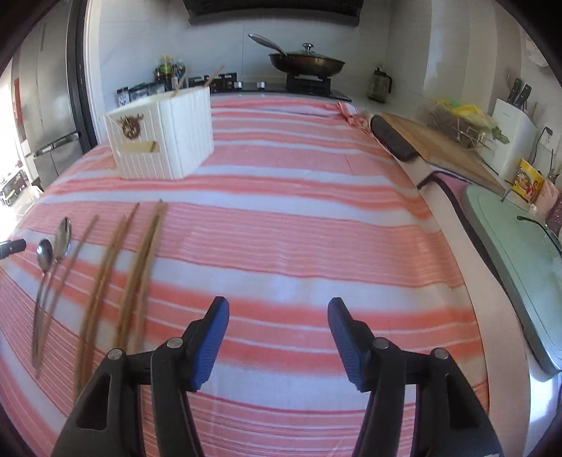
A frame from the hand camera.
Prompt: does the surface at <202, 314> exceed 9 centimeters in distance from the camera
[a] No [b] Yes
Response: b

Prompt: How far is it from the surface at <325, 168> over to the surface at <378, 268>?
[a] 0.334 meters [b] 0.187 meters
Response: b

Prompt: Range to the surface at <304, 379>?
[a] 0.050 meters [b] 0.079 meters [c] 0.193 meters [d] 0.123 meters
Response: d

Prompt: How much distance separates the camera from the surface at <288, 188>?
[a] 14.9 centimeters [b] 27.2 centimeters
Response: b

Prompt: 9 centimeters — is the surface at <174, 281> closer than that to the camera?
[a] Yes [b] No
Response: b

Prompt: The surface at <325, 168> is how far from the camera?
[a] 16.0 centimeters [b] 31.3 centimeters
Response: b

